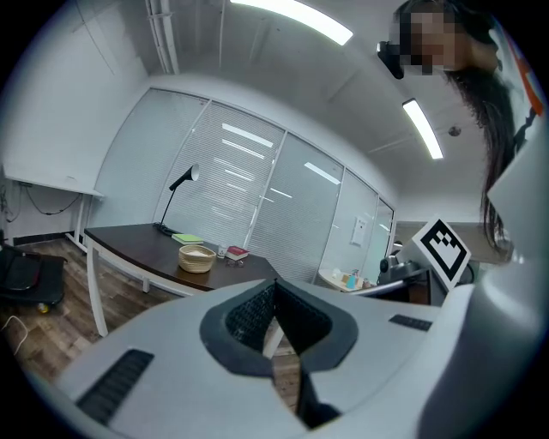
Find the basket and give the pixel.
(196, 258)

How far apart are the spot at (221, 110) and the spot at (208, 222) in real space, point to point?
5 feet.

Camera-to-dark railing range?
Not found.

